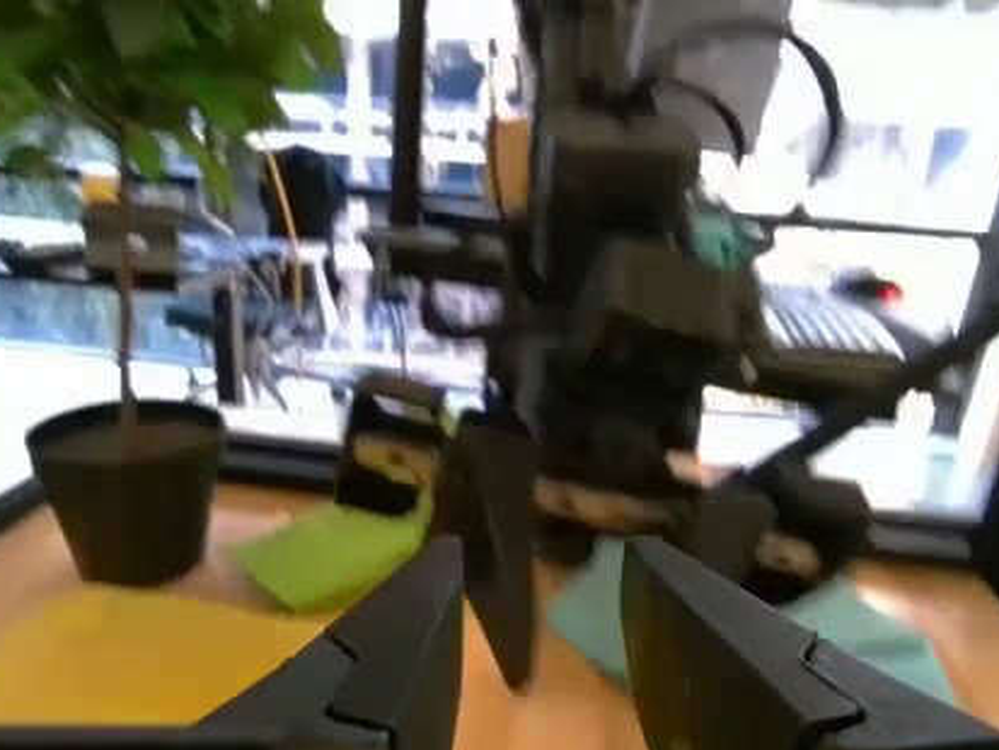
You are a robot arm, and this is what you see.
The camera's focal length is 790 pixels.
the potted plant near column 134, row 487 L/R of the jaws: left
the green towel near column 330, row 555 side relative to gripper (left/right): left
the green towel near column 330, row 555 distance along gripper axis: 13.8 inches
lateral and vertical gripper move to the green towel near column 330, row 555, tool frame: left: 4.1 inches, down: 7.2 inches
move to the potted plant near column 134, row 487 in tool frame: left: 8.3 inches, down: 4.9 inches, forward: 12.8 inches
